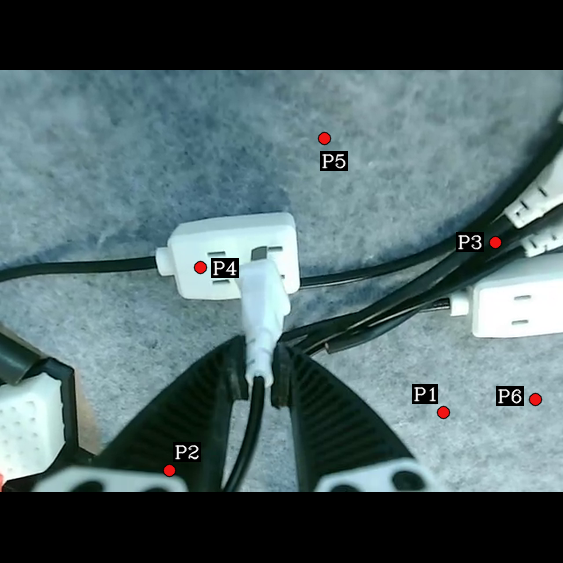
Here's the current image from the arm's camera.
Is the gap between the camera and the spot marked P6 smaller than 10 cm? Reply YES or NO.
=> NO
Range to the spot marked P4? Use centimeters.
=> 15.9
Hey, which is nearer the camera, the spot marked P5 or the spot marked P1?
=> spot marked P5
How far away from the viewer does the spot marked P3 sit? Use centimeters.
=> 16.8
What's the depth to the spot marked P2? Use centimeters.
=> 7.9
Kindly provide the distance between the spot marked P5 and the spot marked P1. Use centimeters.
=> 15.9
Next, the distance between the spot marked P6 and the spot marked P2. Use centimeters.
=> 20.8
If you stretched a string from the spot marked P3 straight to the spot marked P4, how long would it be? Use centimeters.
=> 12.3
